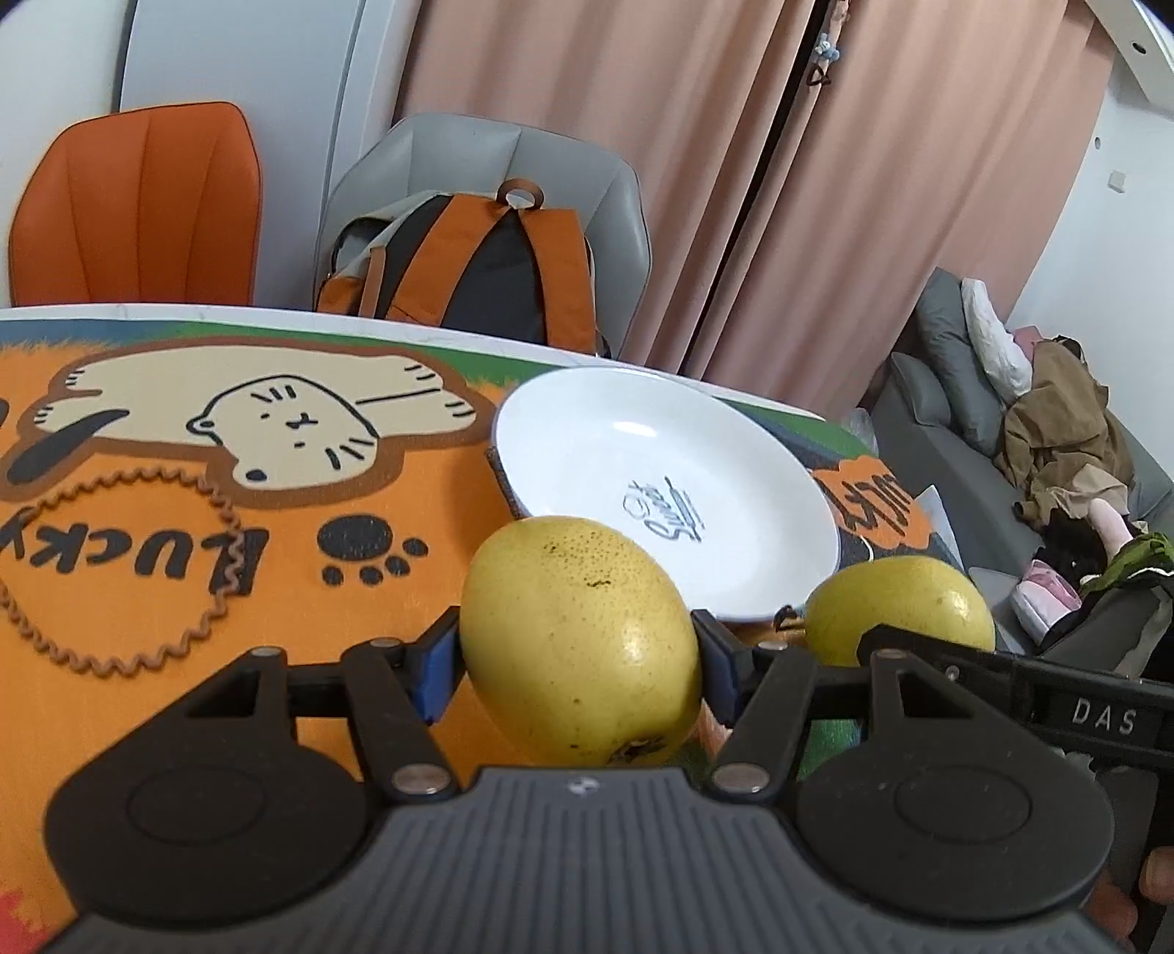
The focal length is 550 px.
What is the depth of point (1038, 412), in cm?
141.2
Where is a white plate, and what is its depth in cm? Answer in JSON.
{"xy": [637, 452], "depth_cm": 34.8}
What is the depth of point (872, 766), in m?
0.056
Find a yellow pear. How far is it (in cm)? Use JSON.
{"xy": [577, 630], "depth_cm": 11.3}
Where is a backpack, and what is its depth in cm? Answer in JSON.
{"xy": [442, 260], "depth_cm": 60.0}
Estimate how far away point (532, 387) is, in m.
0.311
